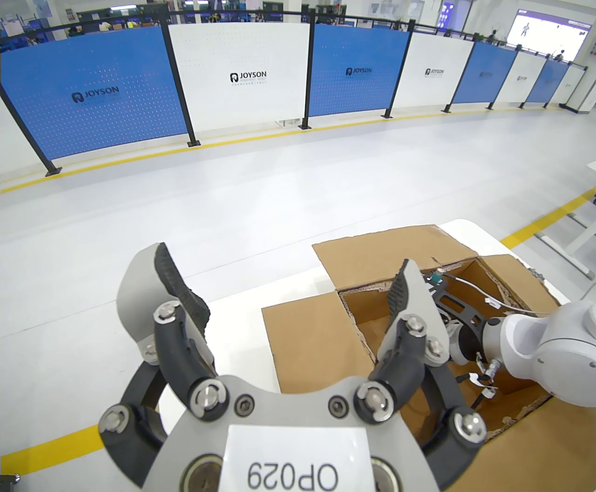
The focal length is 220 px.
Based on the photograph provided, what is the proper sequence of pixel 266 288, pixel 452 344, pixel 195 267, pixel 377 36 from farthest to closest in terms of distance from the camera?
pixel 377 36 > pixel 195 267 > pixel 266 288 > pixel 452 344

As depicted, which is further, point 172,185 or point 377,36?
point 377,36

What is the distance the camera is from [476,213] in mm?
1837

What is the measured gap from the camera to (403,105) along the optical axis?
324.3cm

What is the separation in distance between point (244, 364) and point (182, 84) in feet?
8.48

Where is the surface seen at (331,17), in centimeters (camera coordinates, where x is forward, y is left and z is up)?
(213.3, -43.8, 241.2)

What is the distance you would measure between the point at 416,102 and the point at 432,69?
1.476 feet

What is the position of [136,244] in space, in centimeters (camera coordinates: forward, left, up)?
(145.7, 102.2, 4.0)

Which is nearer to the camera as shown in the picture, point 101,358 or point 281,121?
point 101,358

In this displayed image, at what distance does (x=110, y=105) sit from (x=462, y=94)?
16.737 feet

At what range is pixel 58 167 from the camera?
2.06 m

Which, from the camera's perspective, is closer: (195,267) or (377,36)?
(195,267)

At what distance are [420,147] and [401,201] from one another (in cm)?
128.5

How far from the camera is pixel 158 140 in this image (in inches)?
91.38

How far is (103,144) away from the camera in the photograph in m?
2.08

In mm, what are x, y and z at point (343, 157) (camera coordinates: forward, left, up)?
(2365, -591, 1002)

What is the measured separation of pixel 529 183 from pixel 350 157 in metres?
2.02

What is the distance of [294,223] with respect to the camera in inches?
64.63

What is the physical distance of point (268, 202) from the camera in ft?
5.88

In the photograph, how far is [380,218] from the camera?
5.671 feet

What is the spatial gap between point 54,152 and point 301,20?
107.67 inches

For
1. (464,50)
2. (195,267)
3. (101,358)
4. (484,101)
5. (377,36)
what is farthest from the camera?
(484,101)

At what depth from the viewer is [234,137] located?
258.1 centimetres
